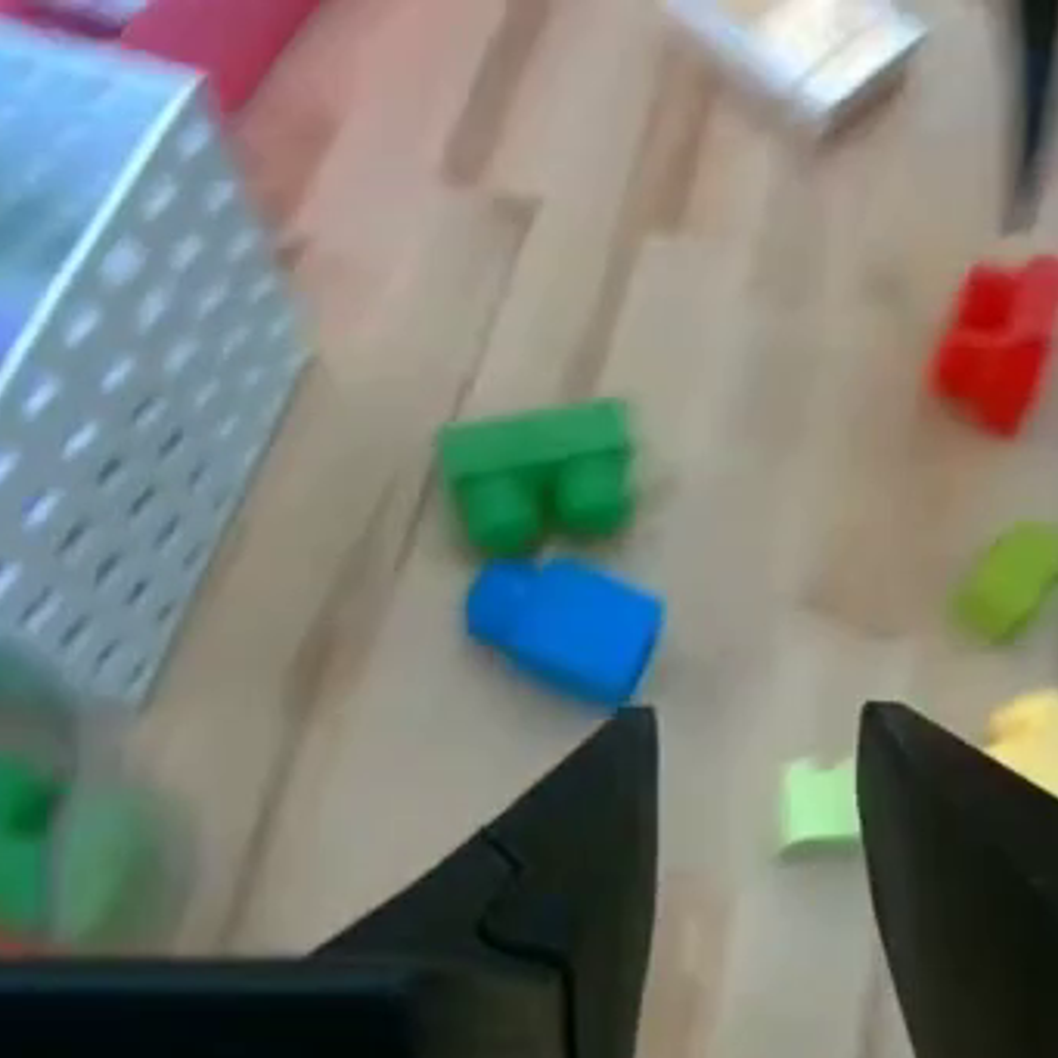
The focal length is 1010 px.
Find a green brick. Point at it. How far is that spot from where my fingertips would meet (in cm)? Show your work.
Where the fingertips would meet: pixel (768, 743), depth ≈ 11.0 cm
Green brick: pixel (538, 463), depth ≈ 32.3 cm
Ahead = object depth - fingertip depth = 32.3 - 11.0 = 21.3 cm
Right of the fingertips ≈ -5.4 cm
Down from the fingertips ≈ -5.2 cm
Distance = sqrt(ahead^2 + right^2 + down^2) = sqrt(21.3^2 + (-5.4)^2 + (-5.2)^2) = 22.6 cm
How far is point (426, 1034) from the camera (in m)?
0.04
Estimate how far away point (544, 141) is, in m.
0.41
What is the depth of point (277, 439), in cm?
35.1
